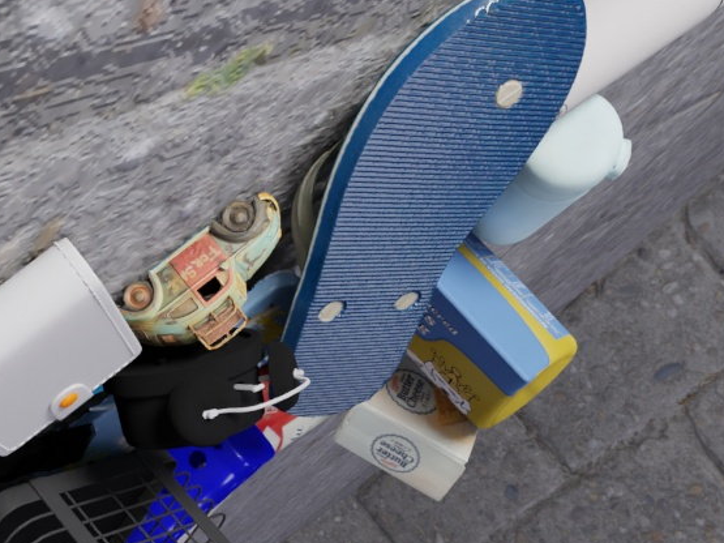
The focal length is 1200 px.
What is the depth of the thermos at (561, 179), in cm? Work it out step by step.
Opposite edges: (473, 230), (622, 131)
Actual size across the line of sight ≈ 12.0 cm
Size in the image = sqrt((622 - 473)^2 + (230 - 131)^2) = 179 px
Distance from the camera = focal length * actual size / size in the image = 1200 * 12.0 / 179 = 80.4 cm
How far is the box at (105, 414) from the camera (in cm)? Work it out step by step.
Opposite edges: (79, 458), (292, 299)
Actual size across the line of sight ≈ 16.9 cm
Size in the image = sqrt((292 - 79)^2 + (458 - 299)^2) = 266 px
Distance from the camera = focal length * actual size / size in the image = 1200 * 16.9 / 266 = 76.2 cm
